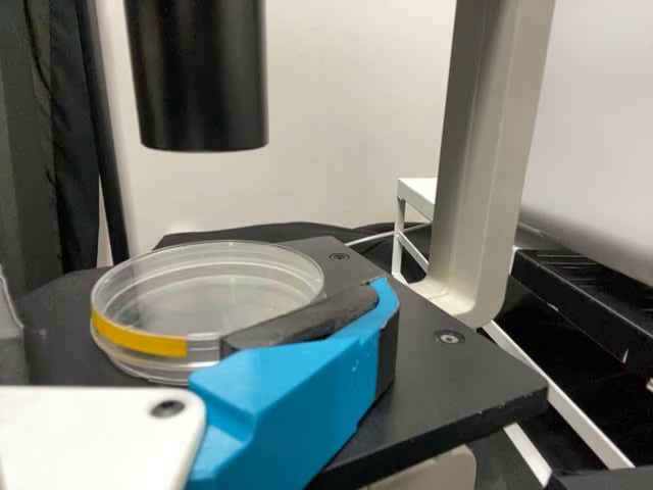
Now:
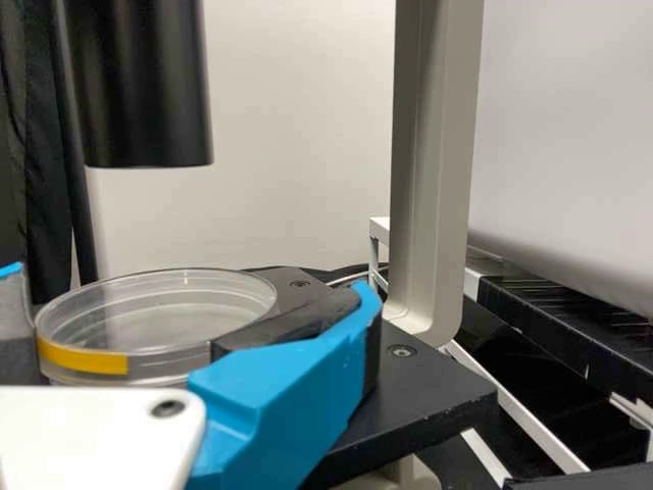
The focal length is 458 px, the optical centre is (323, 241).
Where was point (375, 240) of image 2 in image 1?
[403, 201]
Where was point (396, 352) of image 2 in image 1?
[443, 338]
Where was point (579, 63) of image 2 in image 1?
[649, 35]
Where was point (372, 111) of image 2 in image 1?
[404, 63]
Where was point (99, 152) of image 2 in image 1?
[157, 131]
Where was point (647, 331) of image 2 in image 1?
out of view
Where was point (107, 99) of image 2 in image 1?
[166, 80]
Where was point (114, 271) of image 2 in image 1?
[141, 220]
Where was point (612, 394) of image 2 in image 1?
[650, 380]
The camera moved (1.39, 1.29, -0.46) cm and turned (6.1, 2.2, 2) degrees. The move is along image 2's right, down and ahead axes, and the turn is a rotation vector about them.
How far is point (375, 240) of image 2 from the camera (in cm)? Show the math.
Same point in image 1: (403, 201)
Lens distortion: small
With the camera's turn undone = (403, 201) rotated by (-6.1, -2.2, -2) degrees = (384, 248)
Disparity in x = 384 - 375 = 9 px, too small to triangulate
Depth by eye ~ 75.5 cm
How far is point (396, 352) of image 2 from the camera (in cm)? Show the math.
Same point in image 1: (443, 338)
Lens distortion: small
With the camera's turn undone = (443, 338) rotated by (-6.1, -2.2, -2) degrees = (432, 385)
Disparity in x = 432 - 396 = 36 px
Pixels from centre = 432 - 323 = 109 px
Depth = (focal length * move right - pixels from centre * move ahead) / disparity = (458 * 1.39 - 109 * (-0.46)) / 36 = (636.62 - (-50.14)) / 36 = 686.76 / 36 = 19.1 cm
